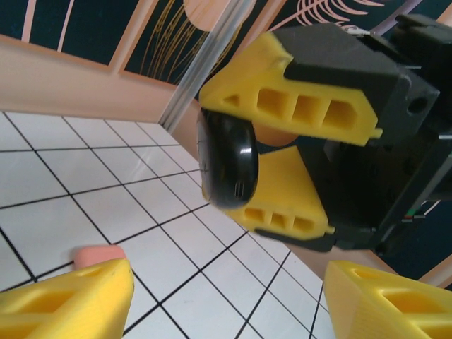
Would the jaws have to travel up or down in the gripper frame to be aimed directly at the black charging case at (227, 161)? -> up
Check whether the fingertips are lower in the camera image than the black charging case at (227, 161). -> yep
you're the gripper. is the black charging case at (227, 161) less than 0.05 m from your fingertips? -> yep
